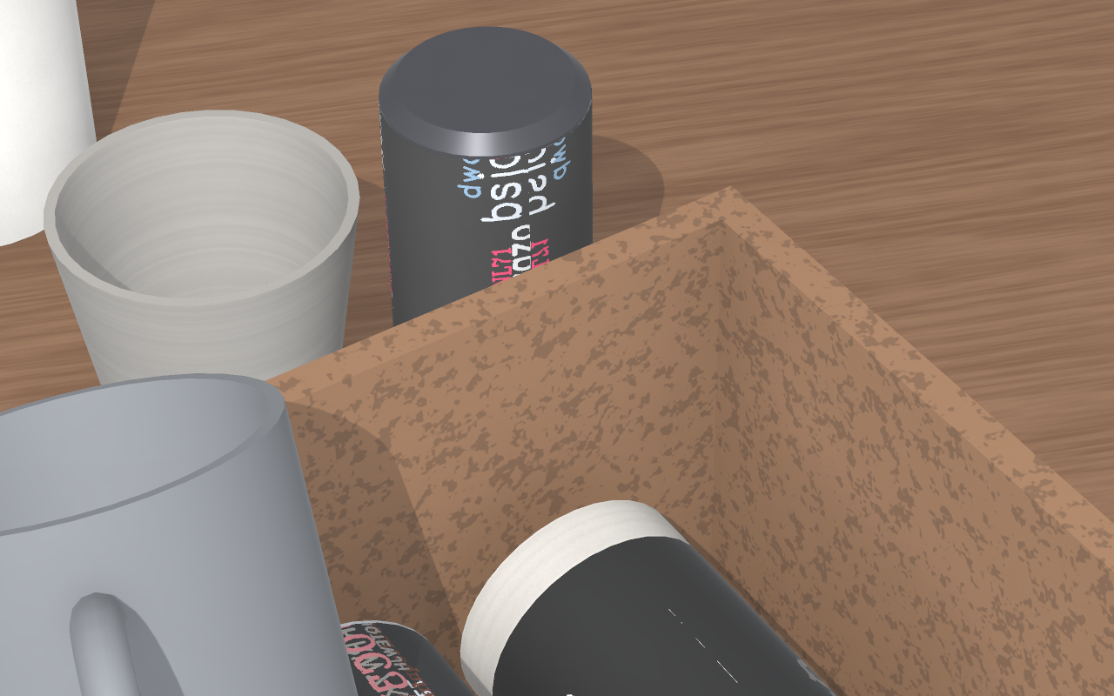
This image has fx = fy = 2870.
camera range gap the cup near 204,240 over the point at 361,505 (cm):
13
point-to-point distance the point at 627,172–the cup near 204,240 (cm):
16
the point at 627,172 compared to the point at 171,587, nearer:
point at 171,587
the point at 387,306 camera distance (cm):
85
